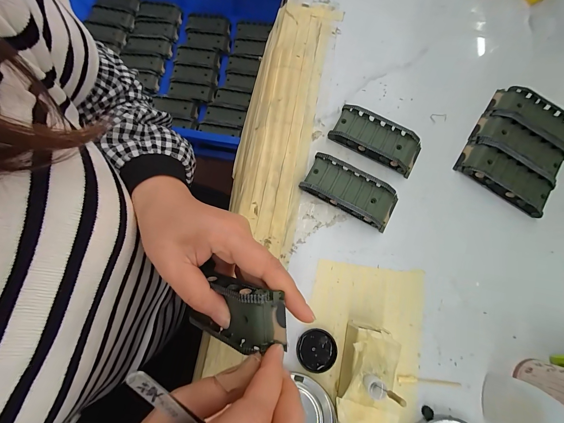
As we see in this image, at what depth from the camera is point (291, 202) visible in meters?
0.284

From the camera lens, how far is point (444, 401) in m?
0.244

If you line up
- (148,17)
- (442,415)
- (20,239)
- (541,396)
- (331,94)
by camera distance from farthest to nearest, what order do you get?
(148,17), (331,94), (442,415), (541,396), (20,239)

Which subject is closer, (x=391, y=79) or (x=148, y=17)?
(x=391, y=79)

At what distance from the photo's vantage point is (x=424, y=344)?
0.256 m

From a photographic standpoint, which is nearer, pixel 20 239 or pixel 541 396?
pixel 20 239

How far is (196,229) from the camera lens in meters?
0.184

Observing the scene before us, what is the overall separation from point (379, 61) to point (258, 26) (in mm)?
388

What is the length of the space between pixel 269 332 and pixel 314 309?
0.091 meters

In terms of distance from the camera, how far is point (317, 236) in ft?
0.910

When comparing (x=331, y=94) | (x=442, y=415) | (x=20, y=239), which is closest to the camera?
(x=20, y=239)

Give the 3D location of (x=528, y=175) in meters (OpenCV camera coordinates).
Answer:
(0.268, -0.039, 0.294)

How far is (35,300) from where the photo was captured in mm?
155

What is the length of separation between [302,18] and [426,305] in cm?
36.9

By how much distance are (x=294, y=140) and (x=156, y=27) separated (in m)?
0.539

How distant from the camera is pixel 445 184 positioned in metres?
0.300

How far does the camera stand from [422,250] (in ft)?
0.922

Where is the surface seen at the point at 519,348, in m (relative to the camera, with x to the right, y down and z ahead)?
(0.228, 0.132, 0.260)

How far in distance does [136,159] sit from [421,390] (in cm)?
32.6

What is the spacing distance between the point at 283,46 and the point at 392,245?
0.265 metres

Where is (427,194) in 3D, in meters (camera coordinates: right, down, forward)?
(0.160, -0.019, 0.297)

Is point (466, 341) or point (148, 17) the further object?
point (148, 17)

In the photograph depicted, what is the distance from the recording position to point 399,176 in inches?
11.67
